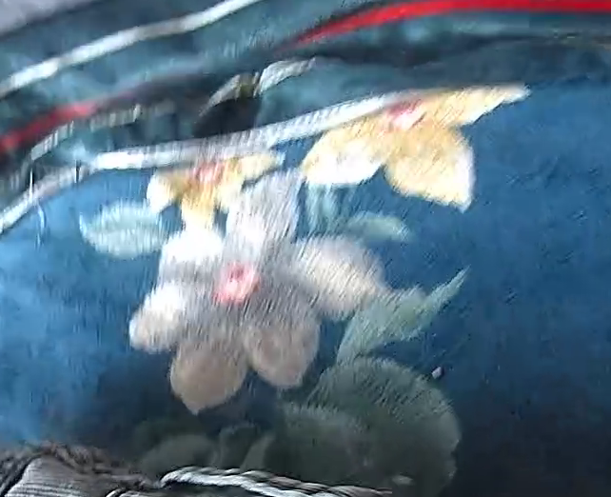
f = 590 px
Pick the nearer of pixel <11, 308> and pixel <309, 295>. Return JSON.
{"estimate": "pixel <309, 295>"}
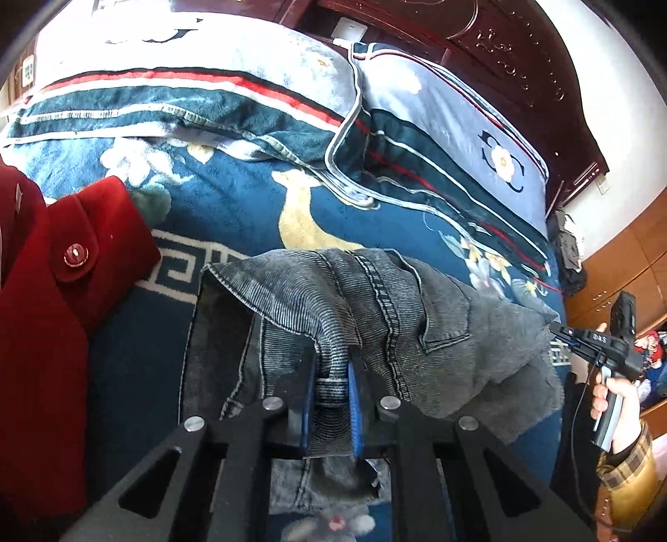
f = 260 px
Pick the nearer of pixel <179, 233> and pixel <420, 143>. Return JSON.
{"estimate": "pixel <179, 233>"}
